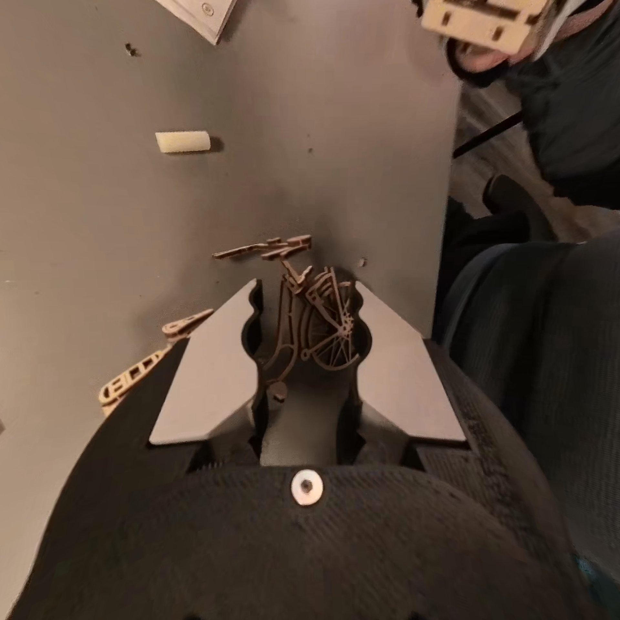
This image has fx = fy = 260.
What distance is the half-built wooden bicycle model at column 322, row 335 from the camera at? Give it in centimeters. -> about 19.0 centimeters
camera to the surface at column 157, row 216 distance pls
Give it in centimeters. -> about 14.9 centimeters
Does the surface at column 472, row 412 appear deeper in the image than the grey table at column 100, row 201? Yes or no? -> no
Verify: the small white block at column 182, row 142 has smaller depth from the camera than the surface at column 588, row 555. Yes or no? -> yes
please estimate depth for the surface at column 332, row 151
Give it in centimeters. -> about 20.3 centimeters
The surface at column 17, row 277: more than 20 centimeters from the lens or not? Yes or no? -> no
